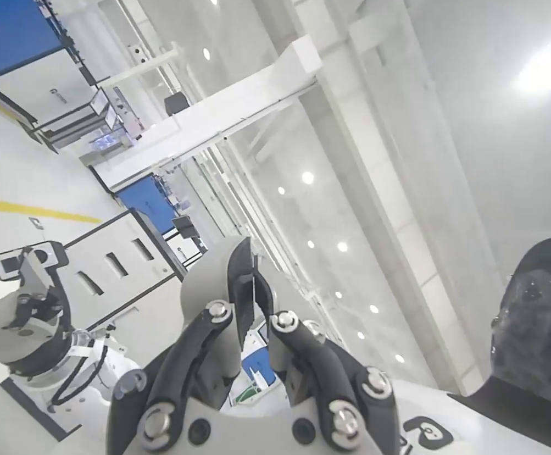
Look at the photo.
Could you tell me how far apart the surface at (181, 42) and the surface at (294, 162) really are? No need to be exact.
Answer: Roughly 2.4 m
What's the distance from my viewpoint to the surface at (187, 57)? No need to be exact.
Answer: Roughly 3.8 m
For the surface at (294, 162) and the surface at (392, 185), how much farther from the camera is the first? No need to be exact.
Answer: Roughly 0.9 m
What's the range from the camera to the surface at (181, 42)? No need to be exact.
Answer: Roughly 3.7 m
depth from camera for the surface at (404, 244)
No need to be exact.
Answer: Roughly 2.7 m
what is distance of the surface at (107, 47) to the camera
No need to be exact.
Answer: Roughly 3.6 m
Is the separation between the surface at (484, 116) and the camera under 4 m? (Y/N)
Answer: Y
